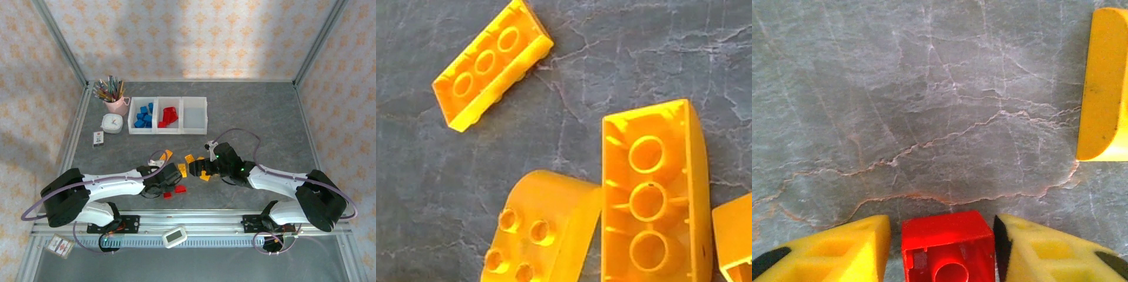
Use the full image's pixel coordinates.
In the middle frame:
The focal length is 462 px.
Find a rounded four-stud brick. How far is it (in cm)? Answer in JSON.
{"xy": [534, 255], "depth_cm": 16.8}
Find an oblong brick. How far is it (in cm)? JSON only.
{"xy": [652, 202], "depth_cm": 15.2}
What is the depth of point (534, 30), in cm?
20.8
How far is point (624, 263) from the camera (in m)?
0.150
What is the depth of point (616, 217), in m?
0.155
